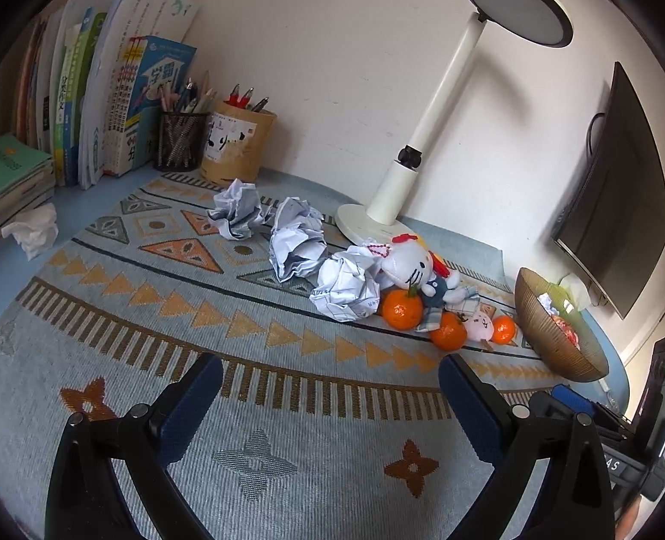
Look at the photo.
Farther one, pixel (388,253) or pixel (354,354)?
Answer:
pixel (388,253)
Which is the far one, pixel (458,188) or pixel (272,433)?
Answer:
pixel (458,188)
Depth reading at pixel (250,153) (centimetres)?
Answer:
33.0
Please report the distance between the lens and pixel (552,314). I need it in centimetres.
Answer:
36.3
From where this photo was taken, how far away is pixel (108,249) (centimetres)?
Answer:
17.0
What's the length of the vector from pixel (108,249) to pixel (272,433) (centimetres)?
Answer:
20.4
